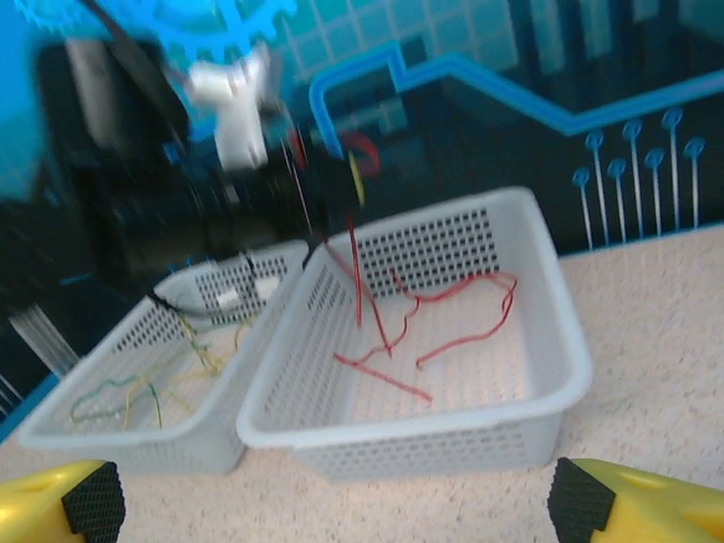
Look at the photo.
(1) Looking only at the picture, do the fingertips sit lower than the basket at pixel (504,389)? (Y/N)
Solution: Y
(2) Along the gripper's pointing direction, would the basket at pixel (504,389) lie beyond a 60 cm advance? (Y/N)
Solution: N
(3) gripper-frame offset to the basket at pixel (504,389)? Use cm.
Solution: right by 15.9 cm, down by 19.5 cm, forward by 29.8 cm
